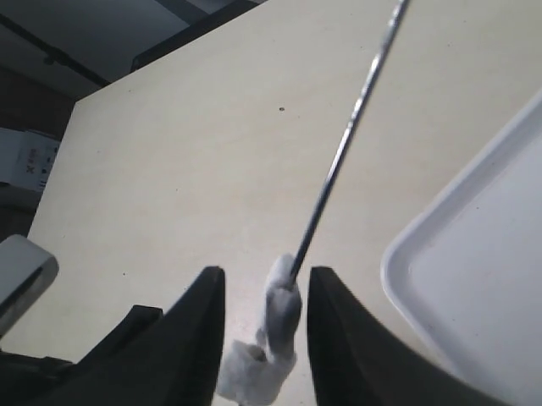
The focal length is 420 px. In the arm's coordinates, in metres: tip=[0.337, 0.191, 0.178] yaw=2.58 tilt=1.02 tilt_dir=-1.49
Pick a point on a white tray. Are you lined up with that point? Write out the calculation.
White tray: pixel (461, 271)
Where the gripper would land if it went straight down: (490, 332)
Error right in the picture ≈ -0.011 m
Error up in the picture ≈ 0.039 m
Picture right, in the arm's axes = (cos(yaw), sin(yaw)) = (cos(2.58), sin(2.58)) = (-0.846, 0.533)
Picture up, in the arm's axes = (-sin(yaw), cos(yaw)) = (-0.533, -0.846)
Move = error right × picture right + error up × picture up = -0.011 × (-0.846, 0.533) + 0.039 × (-0.533, -0.846) = (-0.011, -0.039) m
New position = tip + move = (0.337, 0.191) + (-0.011, -0.039) = (0.326, 0.152) m
Distance to move = √((-0.011)² + (-0.039)²) = 0.041 m
Lined up (within 0.02 m)? 0.041 ≥ 0.02, so no
